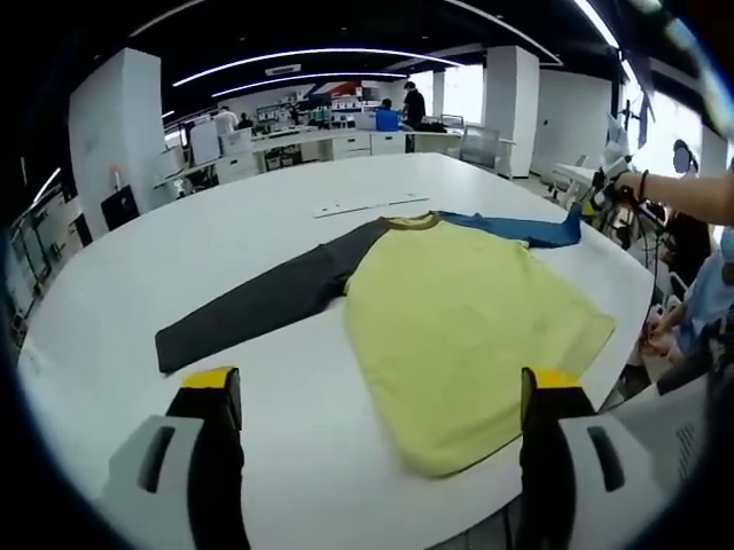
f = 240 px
* **distance camera to pixel [310, 210] (cm):** 55.4
* **pixel [583, 250] vs pixel [379, 195] farther:** pixel [379, 195]
* **Distance (pixel [391, 221], pixel [557, 290]) (cm):** 33.5
* **depth of pixel [572, 329] (cm):** 24.7
